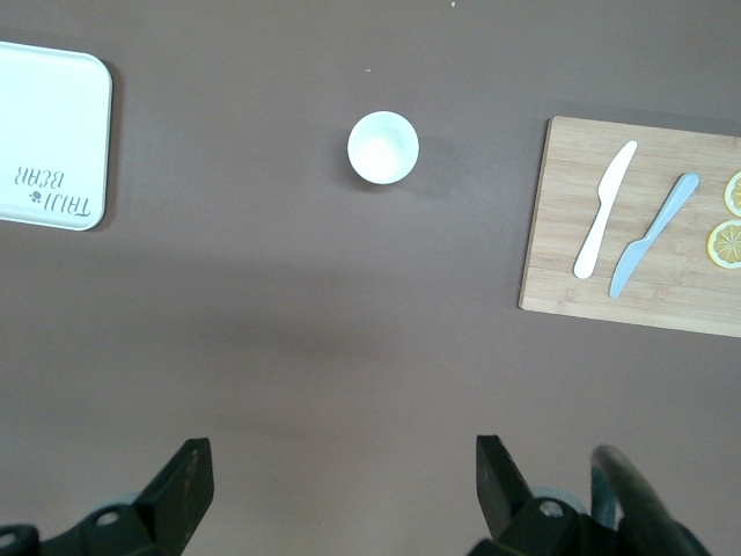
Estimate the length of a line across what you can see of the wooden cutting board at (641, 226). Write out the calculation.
Actual size ~ 23.7 cm
Opposite edges: (629, 322), (654, 128)
Apparent size = sqrt((654 - 629)**2 + (322 - 128)**2) = 196 px
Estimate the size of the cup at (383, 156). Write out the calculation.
Actual size ~ 7.6 cm
Opposite edges: (383, 111), (383, 183)
Apparent size = 183 - 111 = 72 px
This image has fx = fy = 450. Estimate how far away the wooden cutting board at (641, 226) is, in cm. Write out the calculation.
Distance from the camera = focal length * actual size / apparent size = 450 * 23.7 / 196 = 54.4 cm
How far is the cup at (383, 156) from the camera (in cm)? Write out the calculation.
Distance from the camera = focal length * actual size / apparent size = 450 * 7.6 / 72 = 47.5 cm
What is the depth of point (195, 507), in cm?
13.5
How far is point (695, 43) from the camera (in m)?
0.530
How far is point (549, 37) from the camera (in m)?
0.537
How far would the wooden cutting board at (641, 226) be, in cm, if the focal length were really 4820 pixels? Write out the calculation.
Distance from the camera = focal length * actual size / apparent size = 4820 * 23.7 / 196 = 582.8 cm
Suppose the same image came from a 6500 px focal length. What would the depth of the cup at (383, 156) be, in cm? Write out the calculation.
Distance from the camera = focal length * actual size / apparent size = 6500 * 7.6 / 72 = 686.1 cm
